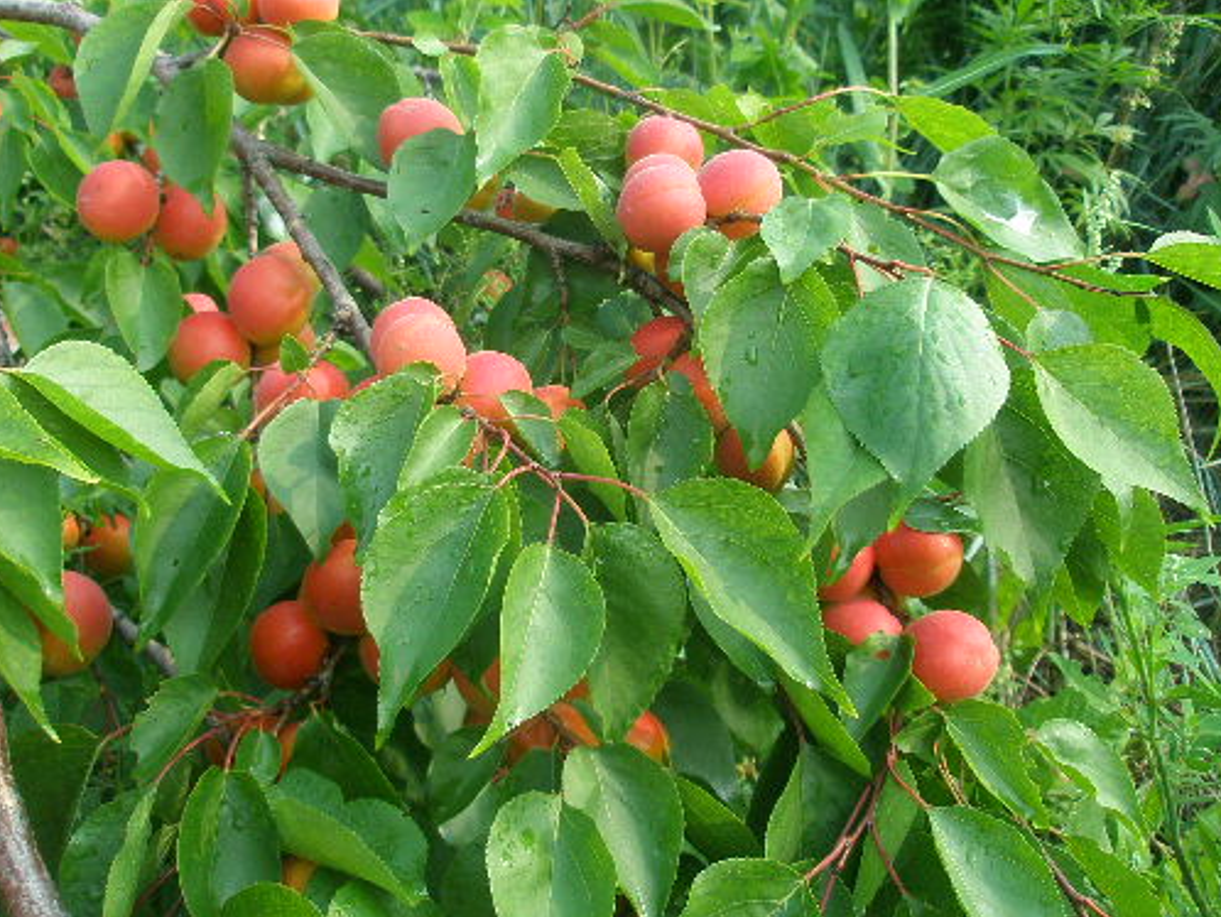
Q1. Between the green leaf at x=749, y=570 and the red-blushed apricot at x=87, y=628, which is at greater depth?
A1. The red-blushed apricot

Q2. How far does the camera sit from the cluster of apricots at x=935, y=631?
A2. About 87.0 centimeters

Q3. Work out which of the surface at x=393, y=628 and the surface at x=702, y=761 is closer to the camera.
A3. The surface at x=393, y=628

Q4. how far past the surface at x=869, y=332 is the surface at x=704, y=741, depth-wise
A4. About 11.7 centimeters

